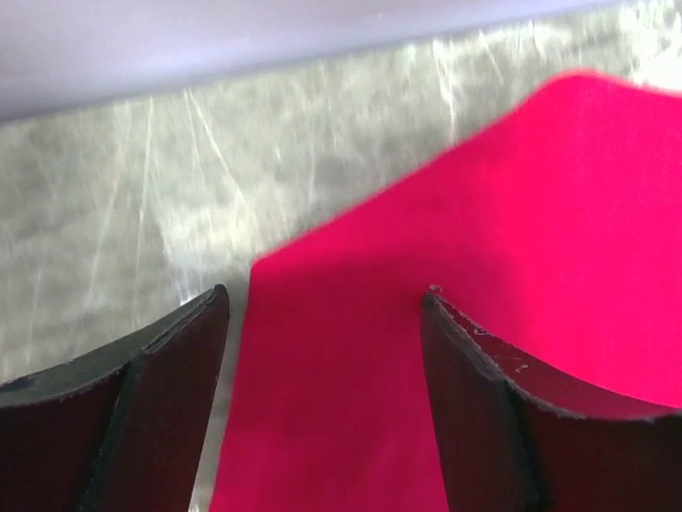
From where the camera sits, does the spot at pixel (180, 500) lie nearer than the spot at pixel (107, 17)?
Yes.
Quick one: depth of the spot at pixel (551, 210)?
Estimated at 16.1 cm.
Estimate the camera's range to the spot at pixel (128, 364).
8.7 cm from the camera.
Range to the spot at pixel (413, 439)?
15.7 cm or so.
